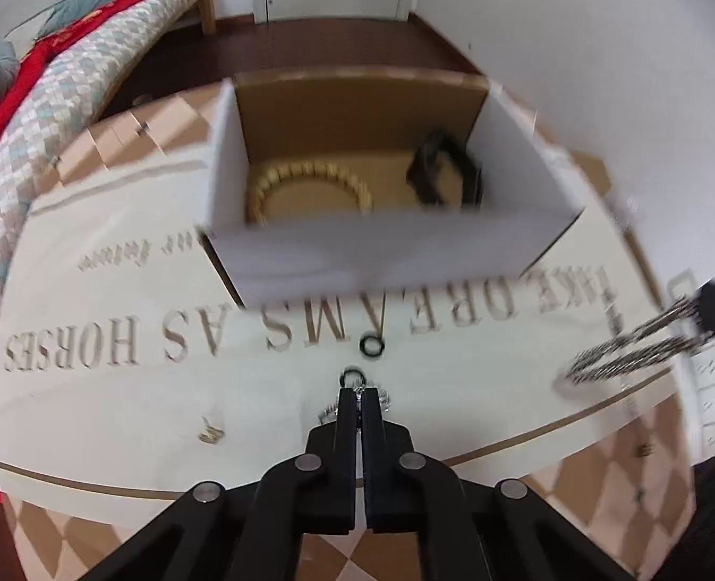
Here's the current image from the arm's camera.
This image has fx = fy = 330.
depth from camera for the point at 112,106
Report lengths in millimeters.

962 mm

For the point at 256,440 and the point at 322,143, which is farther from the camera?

the point at 322,143

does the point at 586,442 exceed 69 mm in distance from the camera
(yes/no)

yes

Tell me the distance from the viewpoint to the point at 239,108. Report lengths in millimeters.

176 mm

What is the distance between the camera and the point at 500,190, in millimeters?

203 mm

